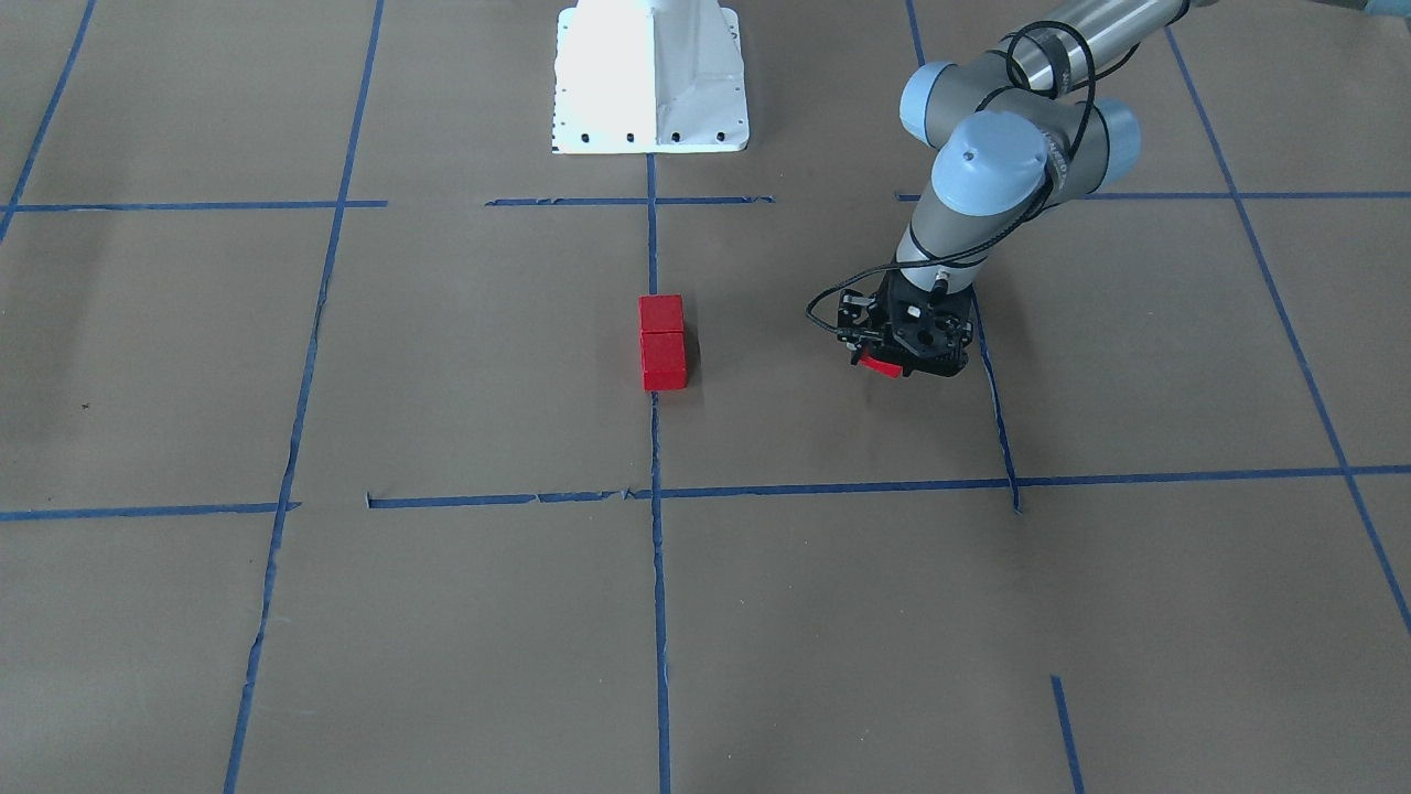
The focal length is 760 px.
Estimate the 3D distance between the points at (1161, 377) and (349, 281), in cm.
99.3
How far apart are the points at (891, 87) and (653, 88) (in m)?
0.36
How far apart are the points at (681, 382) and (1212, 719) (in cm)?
64.4
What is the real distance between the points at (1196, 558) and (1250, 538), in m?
0.07
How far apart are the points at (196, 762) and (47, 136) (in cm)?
83.4
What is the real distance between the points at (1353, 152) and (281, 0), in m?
1.56
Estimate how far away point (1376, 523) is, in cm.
85.3
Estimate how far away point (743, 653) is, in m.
0.77
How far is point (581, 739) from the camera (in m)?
0.73
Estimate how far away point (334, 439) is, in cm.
84.3
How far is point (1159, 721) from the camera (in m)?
0.76
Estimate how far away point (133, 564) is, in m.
0.78
